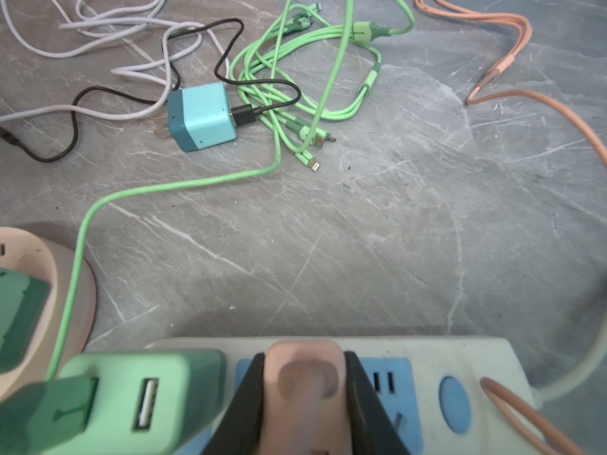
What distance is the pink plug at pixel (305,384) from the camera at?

It's roughly 3.0 in from the lens.

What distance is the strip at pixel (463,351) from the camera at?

It's roughly 4.8 in from the lens.

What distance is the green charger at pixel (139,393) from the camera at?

It's roughly 3.0 in from the lens.

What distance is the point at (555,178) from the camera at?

It's roughly 7.6 in from the lens.

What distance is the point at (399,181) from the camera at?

It's roughly 7.6 in from the lens.

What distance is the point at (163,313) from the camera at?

It's roughly 6.3 in from the lens.

